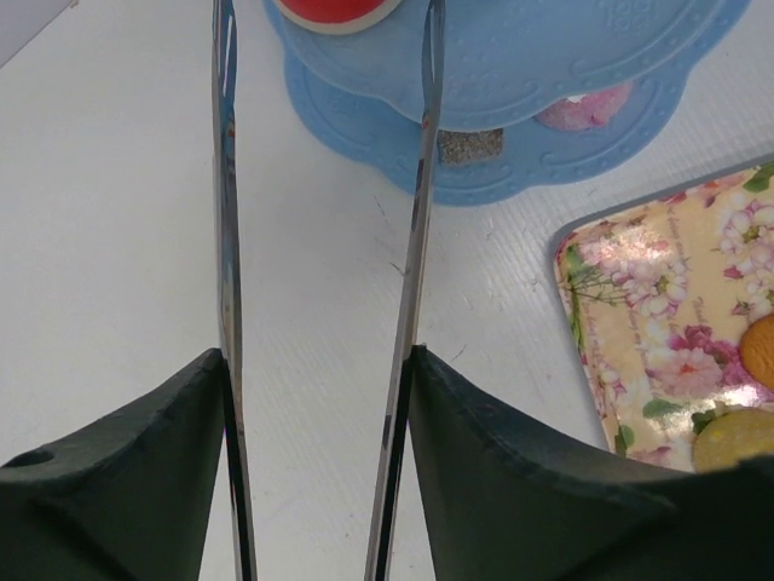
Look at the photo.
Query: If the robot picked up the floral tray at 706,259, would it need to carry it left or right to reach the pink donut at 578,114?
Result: Left.
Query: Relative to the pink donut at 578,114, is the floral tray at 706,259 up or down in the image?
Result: Down.
